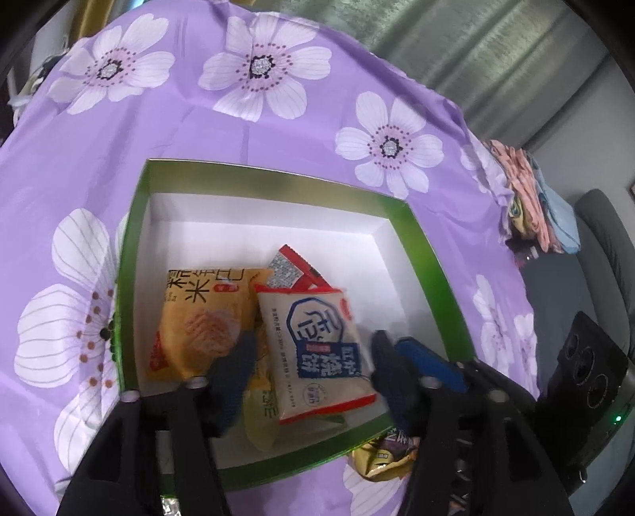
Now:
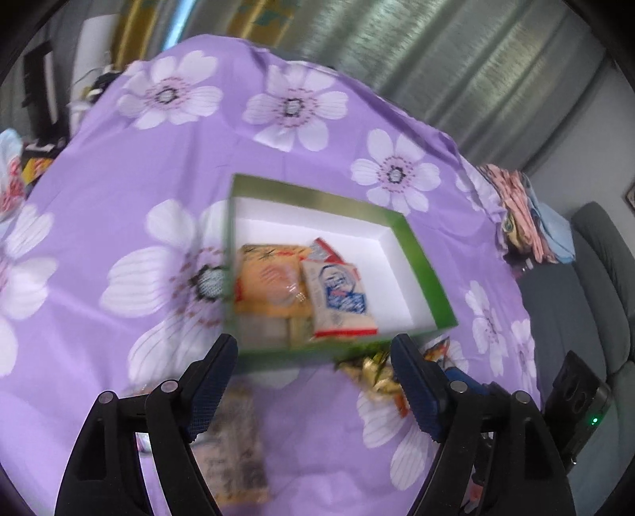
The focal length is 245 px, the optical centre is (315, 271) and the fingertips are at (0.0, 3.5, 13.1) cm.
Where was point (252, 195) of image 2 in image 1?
[183, 188]
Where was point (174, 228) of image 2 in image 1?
[81, 252]
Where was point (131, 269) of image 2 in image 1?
[36, 320]
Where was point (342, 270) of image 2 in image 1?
[323, 304]
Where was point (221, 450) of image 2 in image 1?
out of view
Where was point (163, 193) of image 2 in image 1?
[75, 199]
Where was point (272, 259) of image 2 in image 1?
[206, 300]
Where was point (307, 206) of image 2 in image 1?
[270, 197]
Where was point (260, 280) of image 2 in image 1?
[186, 338]
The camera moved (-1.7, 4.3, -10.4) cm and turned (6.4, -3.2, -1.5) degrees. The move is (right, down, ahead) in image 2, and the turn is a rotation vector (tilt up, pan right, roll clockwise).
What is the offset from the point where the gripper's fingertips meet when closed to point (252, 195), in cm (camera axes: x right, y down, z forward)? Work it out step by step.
Match in image 1: (183, 188)
Lens distortion: too large to triangulate
Depth ≈ 27.8 cm
Right of the camera ≈ -7.6 cm
Down from the camera ≈ -9.2 cm
From the fingertips = (right, down, depth) - fingertips = (-7.6, -9.2, 27.8) - (0.0, 3.5, 13.1) = (-7.6, -12.7, 14.7) cm
Is that point where the fingertips would close? no
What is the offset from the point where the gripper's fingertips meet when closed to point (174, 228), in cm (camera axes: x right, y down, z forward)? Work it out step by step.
Match in image 1: (81, 252)
Lens distortion: too large to triangulate
Depth ≈ 23.6 cm
Right of the camera ≈ -15.6 cm
Down from the camera ≈ -4.8 cm
From the fingertips = (right, down, depth) - fingertips = (-15.6, -4.8, 23.6) - (0.0, 3.5, 13.1) = (-15.6, -8.3, 10.5) cm
Is that point where the fingertips would close? no
